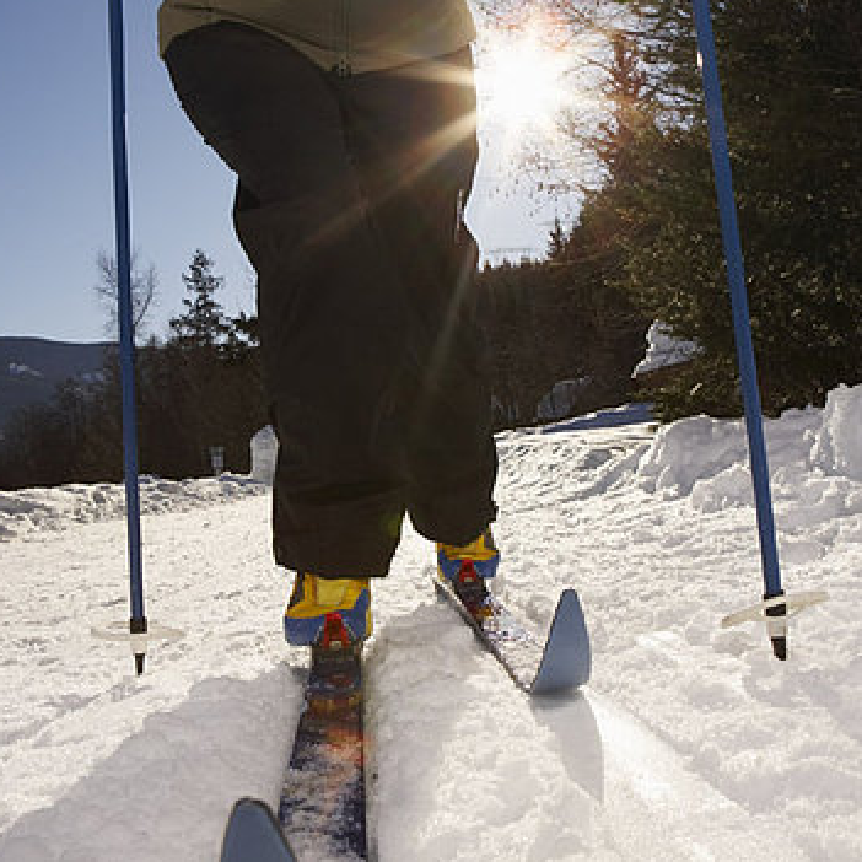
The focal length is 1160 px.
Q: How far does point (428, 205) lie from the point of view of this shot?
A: Close to 161.1 centimetres.
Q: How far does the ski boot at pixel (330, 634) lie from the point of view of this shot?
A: Close to 137.0 centimetres.
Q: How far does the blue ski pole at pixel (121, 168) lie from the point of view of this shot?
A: Close to 163.8 centimetres.
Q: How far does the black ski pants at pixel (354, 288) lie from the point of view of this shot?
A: Close to 137.1 centimetres.
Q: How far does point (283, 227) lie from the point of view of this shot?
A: Close to 138.7 centimetres.
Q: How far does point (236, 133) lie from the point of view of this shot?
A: Close to 142.3 centimetres.
